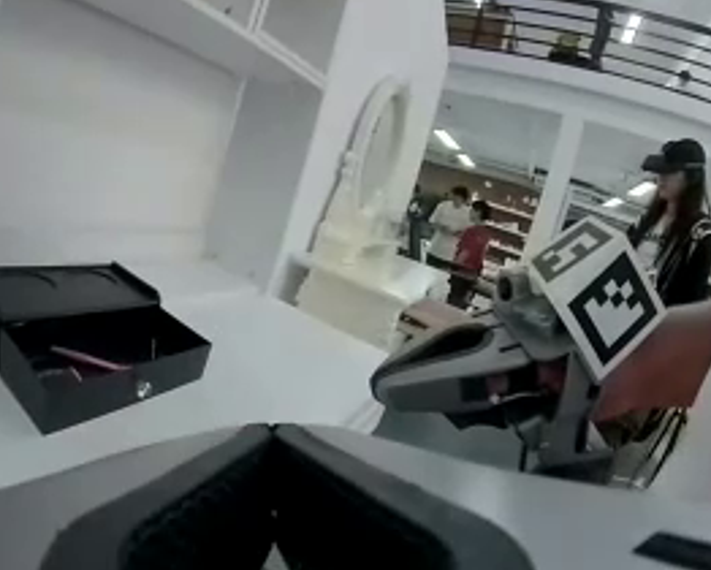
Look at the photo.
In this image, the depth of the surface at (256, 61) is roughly 724 millimetres.
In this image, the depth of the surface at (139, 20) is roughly 563 millimetres.
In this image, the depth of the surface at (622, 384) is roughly 270 millimetres.
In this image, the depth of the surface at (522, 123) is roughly 4504 millimetres.
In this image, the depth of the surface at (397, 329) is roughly 1571 millimetres.
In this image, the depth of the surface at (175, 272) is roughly 865 millimetres.
